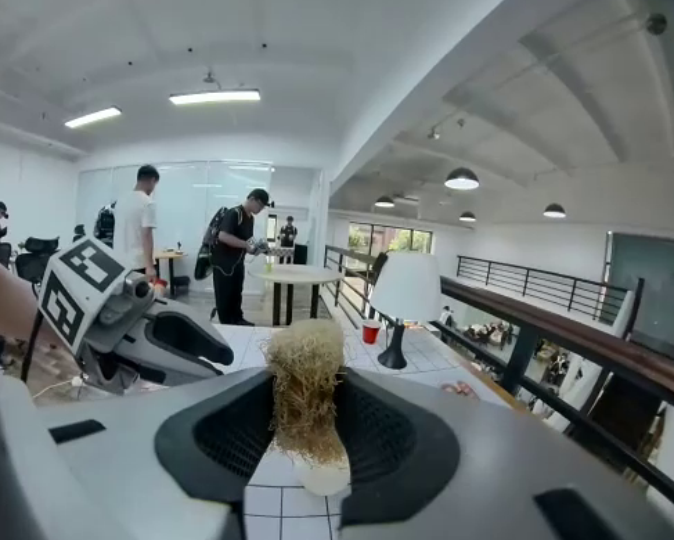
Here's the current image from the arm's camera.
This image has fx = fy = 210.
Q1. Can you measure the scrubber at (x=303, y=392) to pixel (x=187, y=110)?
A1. Somewhere around 15.3 feet.

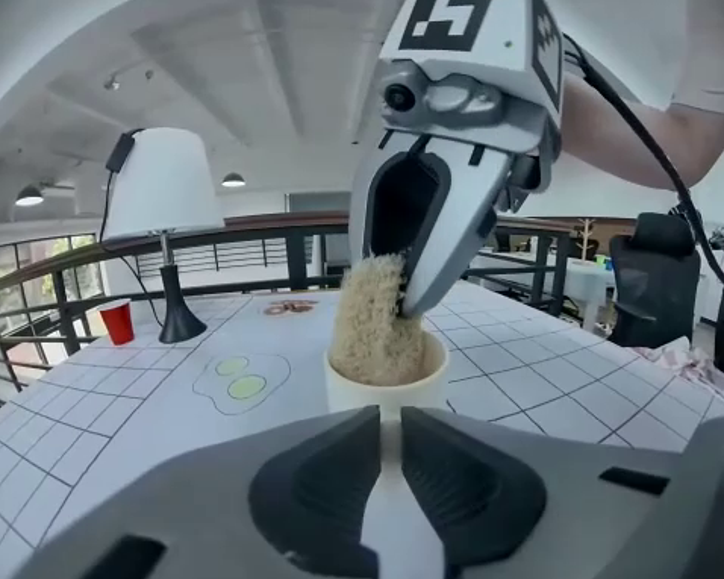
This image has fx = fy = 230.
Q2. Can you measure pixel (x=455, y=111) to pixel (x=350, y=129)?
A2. Somewhere around 19.1 feet.

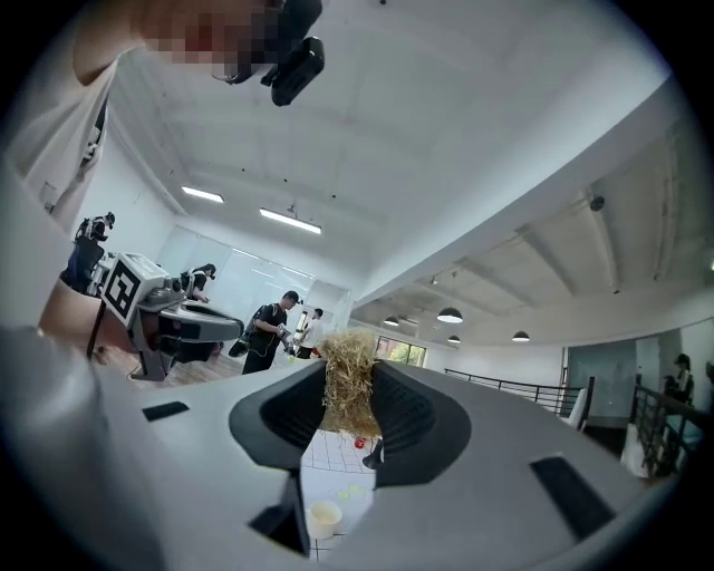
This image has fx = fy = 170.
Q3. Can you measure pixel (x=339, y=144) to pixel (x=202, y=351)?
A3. Somewhere around 9.6 feet.

